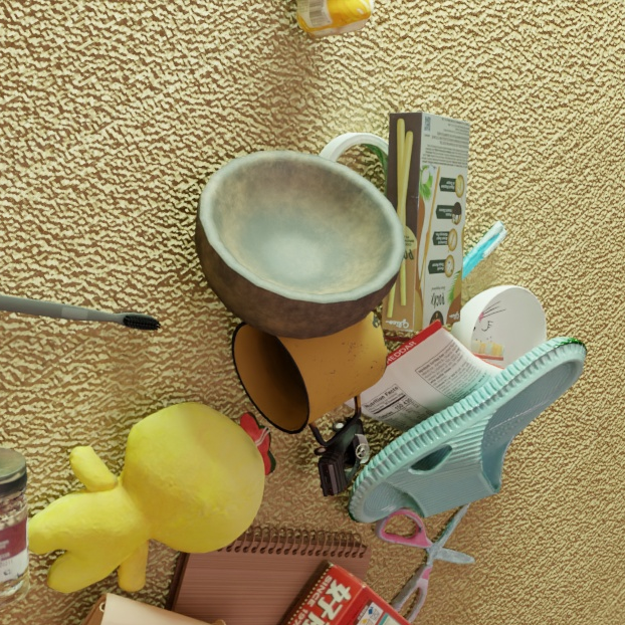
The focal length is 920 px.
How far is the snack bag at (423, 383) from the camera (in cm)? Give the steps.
Edge pixels: (367, 416), (466, 347)
Actual span ≈ 11.5 cm
Span in the image = √((466 − 367)² + (416 − 347)²) = 121 px
Distance = focal length × actual span / span in the image = 920 × 11.5 / 121 = 87.4 cm
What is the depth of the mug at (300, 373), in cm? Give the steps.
Edge pixels: (231, 352), (388, 352)
Actual span ≈ 13.2 cm
Span in the image = 388 − 231 = 157 px
Distance = focal length × actual span / span in the image = 920 × 13.2 / 157 = 77.4 cm
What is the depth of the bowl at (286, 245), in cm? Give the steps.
Edge pixels: (194, 243), (404, 243)
Actual span ≈ 16.4 cm
Span in the image = 404 − 194 = 210 px
Distance = focal length × actual span / span in the image = 920 × 16.4 / 210 = 71.8 cm
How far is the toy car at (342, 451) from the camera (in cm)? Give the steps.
Edge pixels: (346, 419), (346, 489)
Actual span ≈ 6.5 cm
Span in the image = 489 − 419 = 70 px
Distance = focal length × actual span / span in the image = 920 × 6.5 / 70 = 85.4 cm
